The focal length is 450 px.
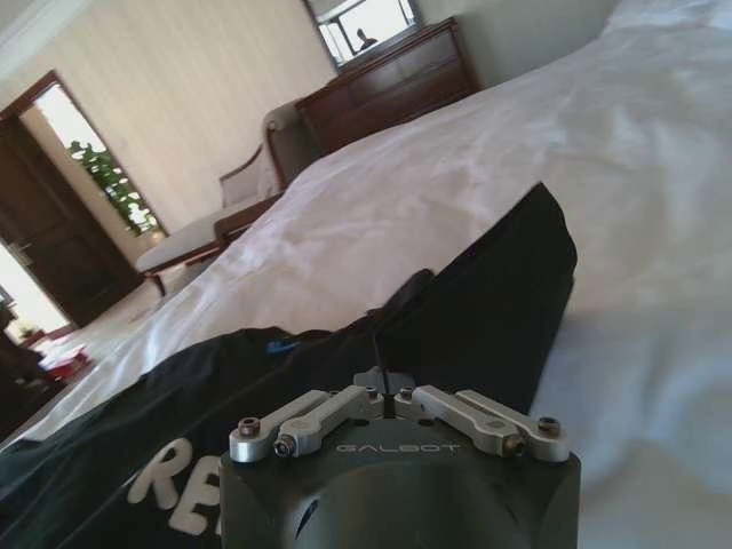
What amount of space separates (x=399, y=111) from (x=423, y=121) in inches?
70.62

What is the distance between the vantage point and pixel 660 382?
236 mm

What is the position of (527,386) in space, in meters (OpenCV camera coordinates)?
(0.100, 0.065, 0.268)

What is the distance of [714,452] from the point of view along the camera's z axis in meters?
0.196

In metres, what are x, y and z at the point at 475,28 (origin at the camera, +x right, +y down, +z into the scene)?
(0.768, -1.676, 2.979)

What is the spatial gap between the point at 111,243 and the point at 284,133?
2.904 metres

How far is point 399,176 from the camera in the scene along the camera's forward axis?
86.1cm

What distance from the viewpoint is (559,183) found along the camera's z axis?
0.515 meters

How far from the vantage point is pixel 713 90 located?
53.2 centimetres

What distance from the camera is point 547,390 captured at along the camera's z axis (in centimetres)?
27.0

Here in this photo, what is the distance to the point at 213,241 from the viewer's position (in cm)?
345.8

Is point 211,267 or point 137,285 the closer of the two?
point 211,267

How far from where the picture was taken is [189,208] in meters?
4.302

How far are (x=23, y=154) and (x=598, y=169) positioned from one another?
5.312 meters

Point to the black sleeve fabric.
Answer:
(480,310)

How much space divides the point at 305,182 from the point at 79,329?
4060 mm

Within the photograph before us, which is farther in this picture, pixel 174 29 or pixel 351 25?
pixel 174 29

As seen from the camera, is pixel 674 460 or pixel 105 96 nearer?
pixel 674 460
